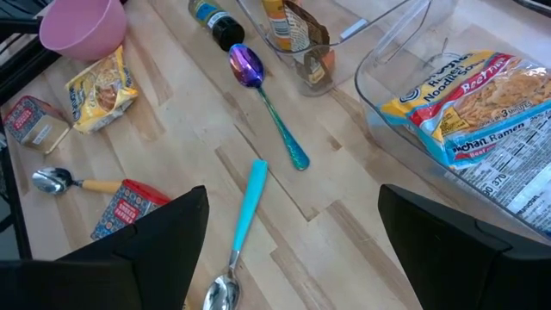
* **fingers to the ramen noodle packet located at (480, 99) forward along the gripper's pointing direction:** 0.15 m
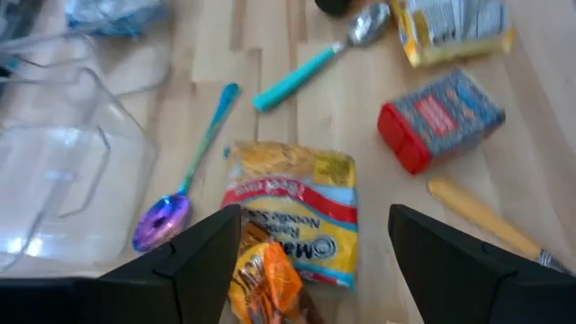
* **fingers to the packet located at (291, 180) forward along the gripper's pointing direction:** 0.13 m
